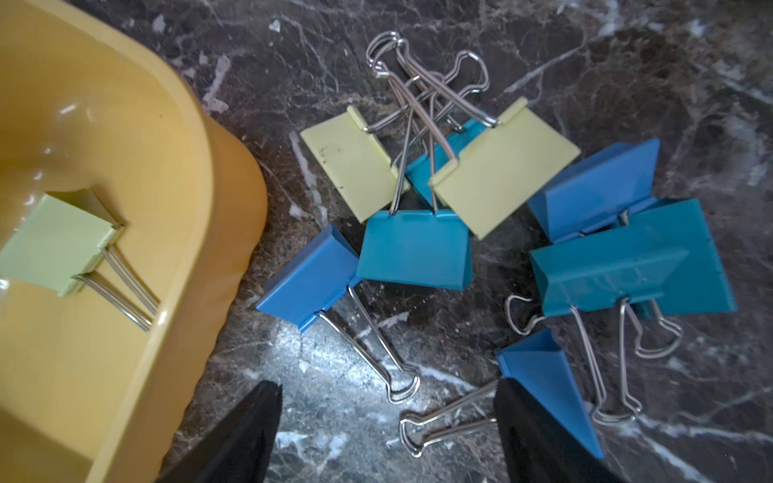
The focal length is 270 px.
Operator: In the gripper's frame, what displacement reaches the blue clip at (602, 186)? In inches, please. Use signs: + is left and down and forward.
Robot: (-4, -2, 2)
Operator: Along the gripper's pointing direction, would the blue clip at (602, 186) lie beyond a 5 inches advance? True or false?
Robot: False
